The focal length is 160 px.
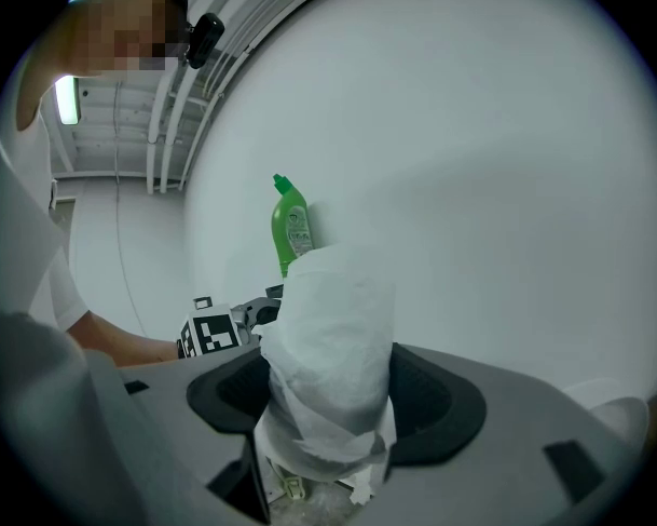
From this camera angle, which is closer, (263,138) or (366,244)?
(366,244)

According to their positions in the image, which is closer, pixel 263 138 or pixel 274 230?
pixel 274 230

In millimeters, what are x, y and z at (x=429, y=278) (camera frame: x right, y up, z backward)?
(152, -23, -220)

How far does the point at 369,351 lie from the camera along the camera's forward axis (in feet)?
0.23

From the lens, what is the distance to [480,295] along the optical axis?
176mm

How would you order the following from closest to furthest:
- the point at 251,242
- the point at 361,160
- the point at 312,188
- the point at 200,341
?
the point at 200,341 < the point at 361,160 < the point at 312,188 < the point at 251,242

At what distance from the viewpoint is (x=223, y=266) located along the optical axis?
2.409 ft

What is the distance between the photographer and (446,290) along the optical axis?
20.6 cm

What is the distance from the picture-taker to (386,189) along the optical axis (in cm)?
24.8

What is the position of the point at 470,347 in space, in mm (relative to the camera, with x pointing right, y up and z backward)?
(215, -128, -182)

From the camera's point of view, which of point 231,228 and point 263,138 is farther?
point 231,228

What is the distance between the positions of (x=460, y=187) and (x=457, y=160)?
0.138ft

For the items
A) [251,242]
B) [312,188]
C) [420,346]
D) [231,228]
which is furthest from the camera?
[231,228]

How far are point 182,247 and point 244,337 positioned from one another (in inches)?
88.92

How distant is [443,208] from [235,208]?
69.1 cm

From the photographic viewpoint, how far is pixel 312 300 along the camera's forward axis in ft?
0.26

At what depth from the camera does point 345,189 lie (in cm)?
29.5

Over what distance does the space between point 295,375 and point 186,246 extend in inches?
87.60

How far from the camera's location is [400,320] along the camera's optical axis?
252 millimetres

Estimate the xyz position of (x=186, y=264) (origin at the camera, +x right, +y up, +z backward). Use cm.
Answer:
(-173.1, -1.2, -161.7)

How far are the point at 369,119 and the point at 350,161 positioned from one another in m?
0.09

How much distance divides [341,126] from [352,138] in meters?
0.05

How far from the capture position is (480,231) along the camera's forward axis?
0.17 m
